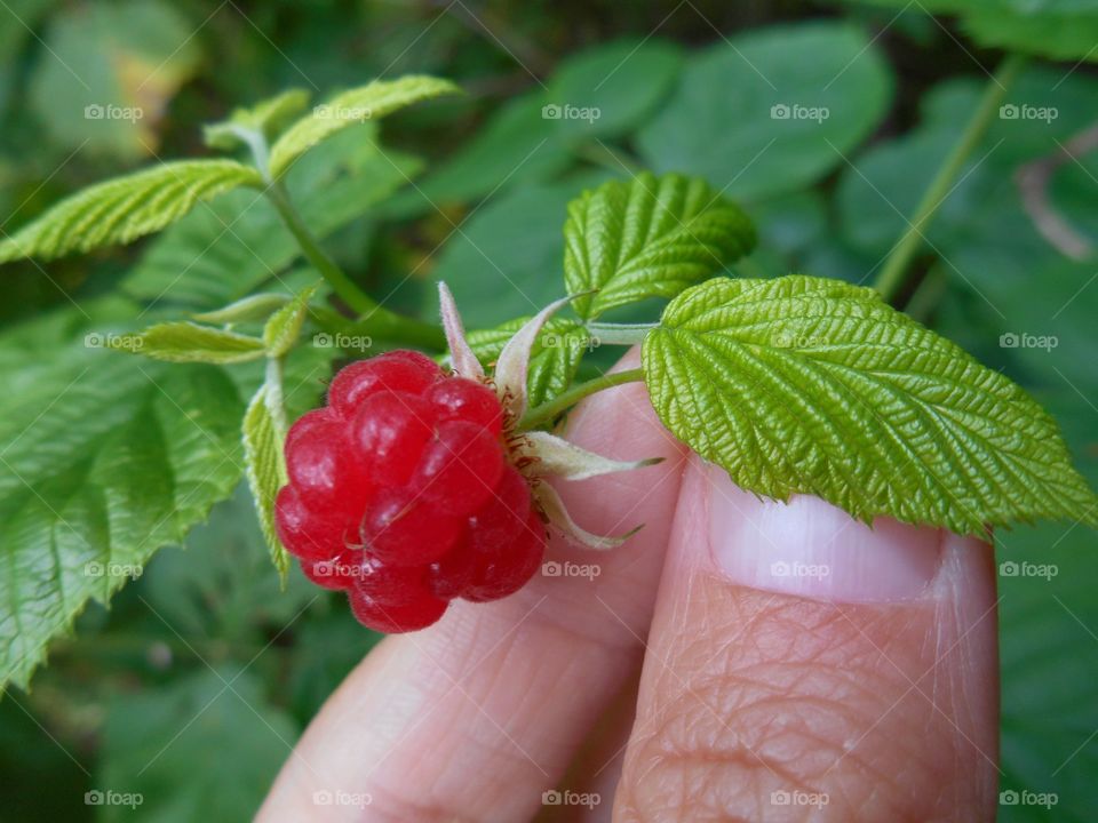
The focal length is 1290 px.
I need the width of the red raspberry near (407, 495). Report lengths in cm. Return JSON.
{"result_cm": 1.5}
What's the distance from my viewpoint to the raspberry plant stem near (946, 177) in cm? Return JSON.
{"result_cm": 10.9}
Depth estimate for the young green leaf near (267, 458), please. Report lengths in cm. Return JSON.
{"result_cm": 8.3}
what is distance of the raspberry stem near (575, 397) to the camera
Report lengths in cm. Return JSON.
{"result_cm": 7.8}
